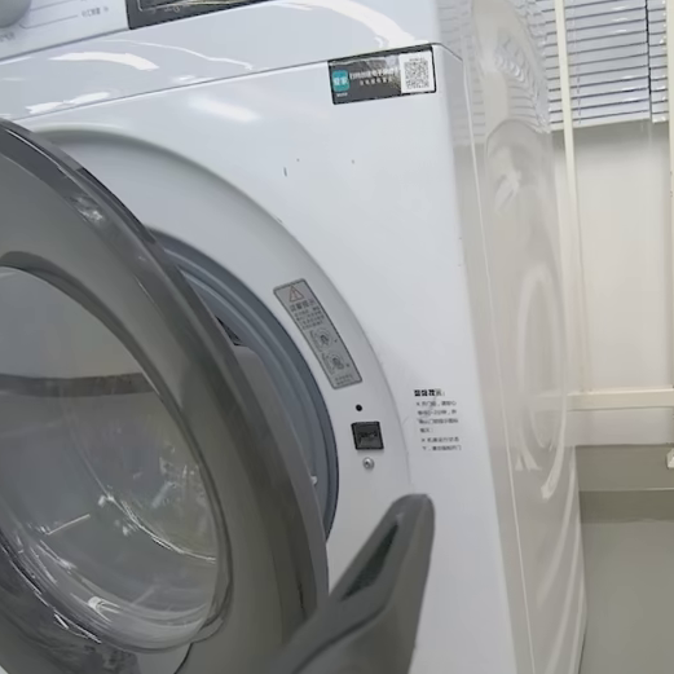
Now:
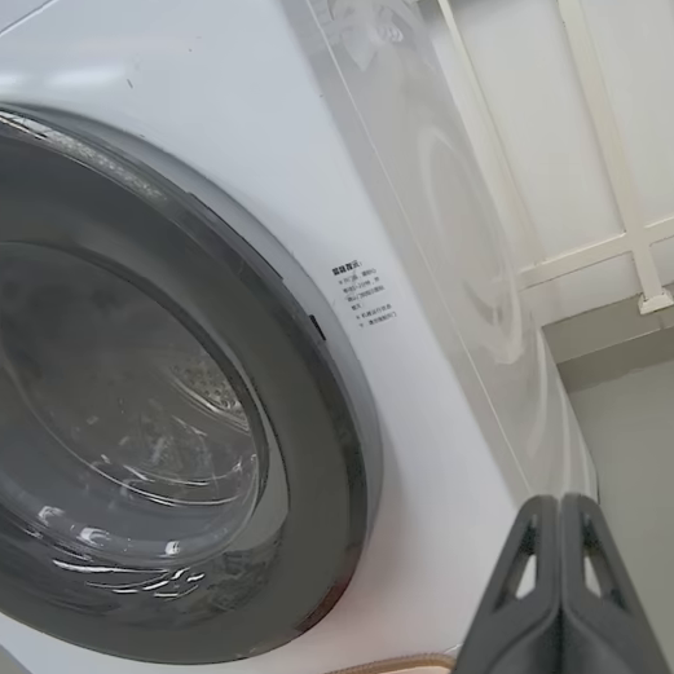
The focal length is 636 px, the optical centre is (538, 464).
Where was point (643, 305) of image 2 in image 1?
[672, 459]
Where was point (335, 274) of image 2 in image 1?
[415, 396]
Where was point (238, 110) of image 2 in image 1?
[378, 226]
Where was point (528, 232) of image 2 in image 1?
[582, 359]
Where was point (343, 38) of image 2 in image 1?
[491, 184]
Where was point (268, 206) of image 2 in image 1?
[374, 316]
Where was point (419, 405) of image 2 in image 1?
[452, 537]
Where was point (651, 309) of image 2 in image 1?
out of view
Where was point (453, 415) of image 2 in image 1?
[482, 557]
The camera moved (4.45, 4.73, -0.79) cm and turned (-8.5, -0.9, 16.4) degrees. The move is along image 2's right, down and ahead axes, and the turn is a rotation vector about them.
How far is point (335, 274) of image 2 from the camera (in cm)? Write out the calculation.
Same point in image 1: (415, 396)
Lens distortion: small
Corrected for the turn = (415, 396) rotated by (8.5, 0.9, -16.4) degrees = (394, 337)
Disparity in y = 337 - 274 = 63 px
Pixels from centre = 337 - 464 = -127 px
Depth = (focal length · move down - pixels from centre · move ahead) / disparity = (636 · 4.73 - (-127) · (-0.79)) / 63 = (3008.28 - 100.33) / 63 = 2907.95 / 63 = 46.2 cm
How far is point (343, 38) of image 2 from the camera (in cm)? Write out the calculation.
Same point in image 1: (491, 184)
Lens distortion: too large to triangulate
Depth by eye ≈ 45.5 cm
